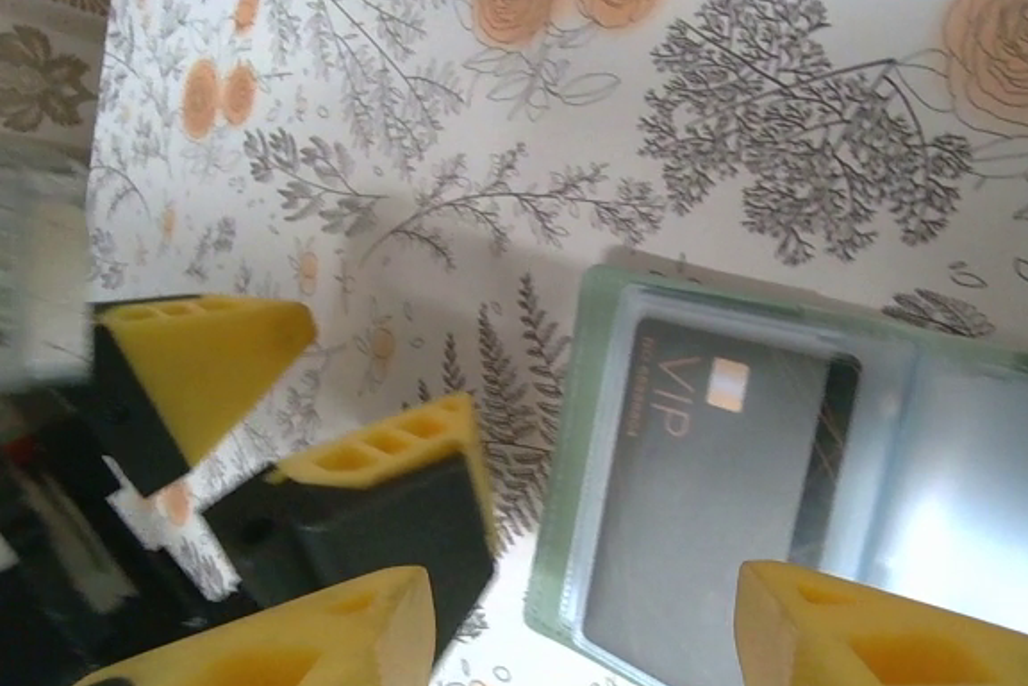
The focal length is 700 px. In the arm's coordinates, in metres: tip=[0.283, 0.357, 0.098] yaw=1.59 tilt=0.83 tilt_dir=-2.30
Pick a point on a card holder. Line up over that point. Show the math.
Card holder: pixel (607, 438)
Spot straight below the gripper: (792, 516)
Offset right in the picture ≈ -0.055 m
Offset up in the picture ≈ 0.015 m
Picture right, in the arm's axes = (cos(yaw), sin(yaw)) = (cos(1.59), sin(1.59)) = (-0.019, 1.000)
Picture up, in the arm's axes = (-sin(yaw), cos(yaw)) = (-1.000, -0.019)
Move = offset right × picture right + offset up × picture up = -0.055 × (-0.019, 1.000) + 0.015 × (-1.000, -0.019) = (-0.014, -0.055) m
New position = tip + move = (0.283, 0.357) + (-0.014, -0.055) = (0.269, 0.302) m
Distance to move = √((-0.014)² + (-0.055)²) = 0.057 m
Lined up already (within 0.02 m)? 0.057 ≥ 0.02, so no
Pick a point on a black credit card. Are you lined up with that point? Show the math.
Black credit card: pixel (714, 492)
Spot straight below the gripper: (792, 516)
Offset right in the picture ≈ -0.019 m
Offset up in the picture ≈ 0.004 m
Picture right, in the arm's axes = (cos(yaw), sin(yaw)) = (cos(1.59), sin(1.59)) = (-0.019, 1.000)
Picture up, in the arm's axes = (-sin(yaw), cos(yaw)) = (-1.000, -0.019)
Move = offset right × picture right + offset up × picture up = -0.019 × (-0.019, 1.000) + 0.004 × (-1.000, -0.019) = (-0.004, -0.019) m
New position = tip + move = (0.283, 0.357) + (-0.004, -0.019) = (0.279, 0.338) m
Distance to move = √((-0.004)² + (-0.019)²) = 0.019 m
Lined up (within 0.02 m)? 0.019 < 0.02, so yes
